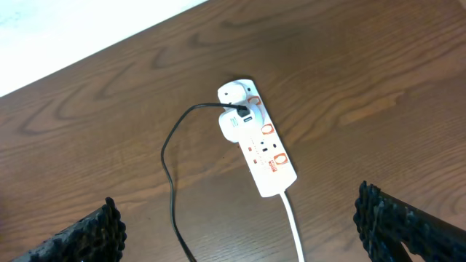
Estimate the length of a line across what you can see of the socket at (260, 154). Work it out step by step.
Real size ≈ 20.7 cm
Endpoints: (227, 83), (278, 193)
Size in the image = √((278 − 227)² + (193 − 83)²) = 121 px
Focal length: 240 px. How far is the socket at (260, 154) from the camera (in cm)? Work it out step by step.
Distance from the camera = focal length × real size / size in the image = 240 × 20.7 / 121 = 41.1 cm
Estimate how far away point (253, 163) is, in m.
0.390
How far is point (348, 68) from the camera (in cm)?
42.4
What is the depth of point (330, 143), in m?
0.401
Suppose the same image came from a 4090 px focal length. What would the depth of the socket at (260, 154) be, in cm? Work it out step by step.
Distance from the camera = focal length × real size / size in the image = 4090 × 20.7 / 121 = 699.7 cm
